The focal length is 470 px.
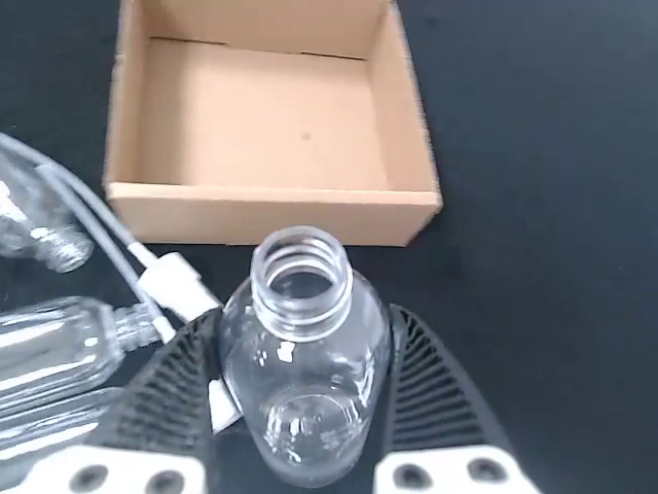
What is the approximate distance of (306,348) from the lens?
10.7 centimetres

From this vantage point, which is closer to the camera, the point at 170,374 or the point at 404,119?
the point at 170,374

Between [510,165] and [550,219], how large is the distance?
0.141ft

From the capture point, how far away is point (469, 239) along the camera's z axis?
28.2 cm

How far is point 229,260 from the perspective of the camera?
0.802ft

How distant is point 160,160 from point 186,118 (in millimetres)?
30

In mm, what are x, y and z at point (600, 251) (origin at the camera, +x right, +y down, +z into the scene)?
(177, 7, 298)

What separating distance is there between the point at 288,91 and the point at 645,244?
0.832 ft

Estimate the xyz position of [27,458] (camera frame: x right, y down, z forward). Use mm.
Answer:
(-111, 81, 174)

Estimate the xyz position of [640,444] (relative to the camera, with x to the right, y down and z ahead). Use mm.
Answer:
(175, 112, 256)

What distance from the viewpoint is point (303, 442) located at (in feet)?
0.393

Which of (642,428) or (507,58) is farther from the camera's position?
(507,58)

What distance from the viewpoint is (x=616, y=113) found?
34.8 cm

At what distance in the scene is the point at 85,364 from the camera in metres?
0.195

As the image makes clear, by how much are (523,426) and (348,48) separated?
0.802 feet

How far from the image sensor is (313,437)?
4.68 inches

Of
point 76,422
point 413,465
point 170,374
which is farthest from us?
point 76,422

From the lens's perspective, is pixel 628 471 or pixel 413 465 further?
pixel 628 471

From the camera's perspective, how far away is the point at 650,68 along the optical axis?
0.378 meters

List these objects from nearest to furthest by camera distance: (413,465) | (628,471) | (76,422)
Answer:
(413,465) < (76,422) < (628,471)

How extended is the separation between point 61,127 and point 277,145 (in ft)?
0.382

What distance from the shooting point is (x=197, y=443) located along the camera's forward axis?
0.281 ft
